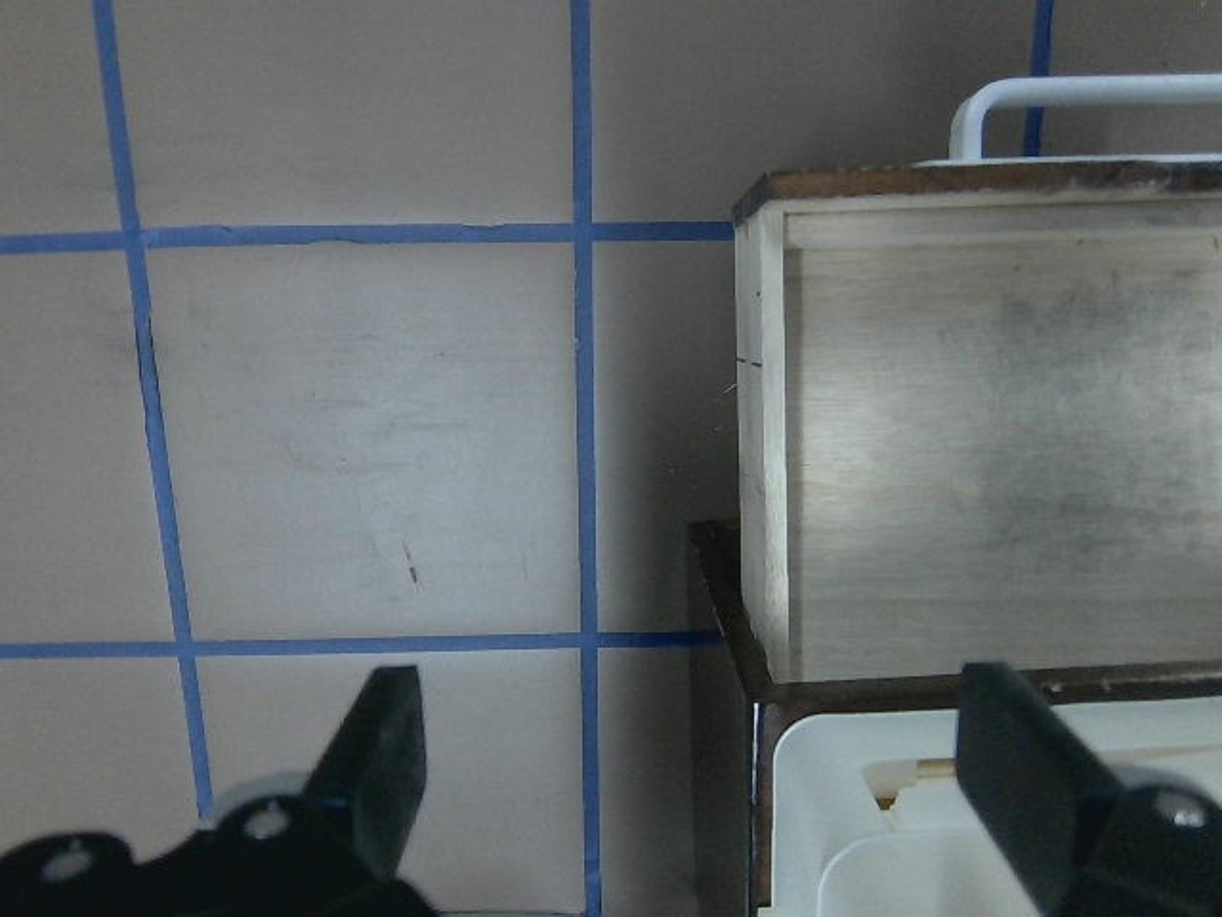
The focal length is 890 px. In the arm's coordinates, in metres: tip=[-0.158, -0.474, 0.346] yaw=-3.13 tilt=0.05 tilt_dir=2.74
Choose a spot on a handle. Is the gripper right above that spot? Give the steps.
Handle: at (1159, 86)
Going straight down, the gripper lands at: (634, 389)
Offset right in the image ≈ 0.229 m
Offset up in the image ≈ 0.140 m
Image right, in the arm's axes = (cos(yaw), sin(yaw)) = (cos(-3.13), sin(-3.13)) = (-1.000, -0.012)
Image up, in the arm's axes = (-sin(yaw), cos(yaw)) = (0.012, -1.000)
Move = offset right × image right + offset up × image up = 0.229 × (-1.000, -0.012) + 0.140 × (0.012, -1.000) = (-0.227, -0.143) m
Target = tip + move = (-0.158, -0.474) + (-0.227, -0.143) = (-0.385, -0.617) m
Distance to move = √((-0.227)² + (-0.143)²) = 0.268 m
Lined up (within 0.02 m)? 0.268 ≥ 0.02, so no
